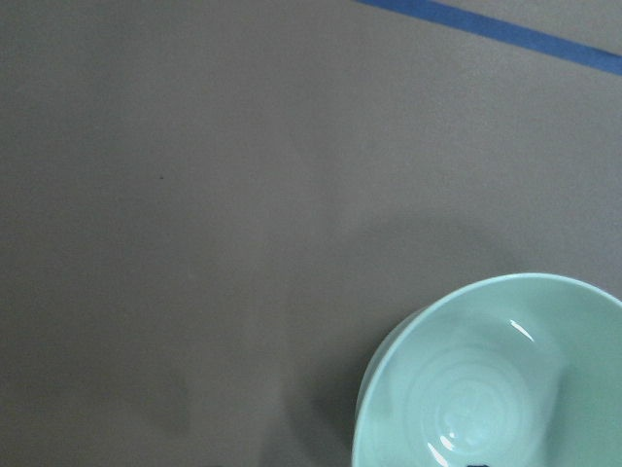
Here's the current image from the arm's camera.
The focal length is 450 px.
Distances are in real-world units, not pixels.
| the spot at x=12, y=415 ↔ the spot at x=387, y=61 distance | 8 in |
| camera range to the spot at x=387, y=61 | 8 in |
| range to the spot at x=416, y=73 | 8 in |
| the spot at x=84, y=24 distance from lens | 7 in |
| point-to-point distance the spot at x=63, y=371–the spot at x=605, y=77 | 10 in |
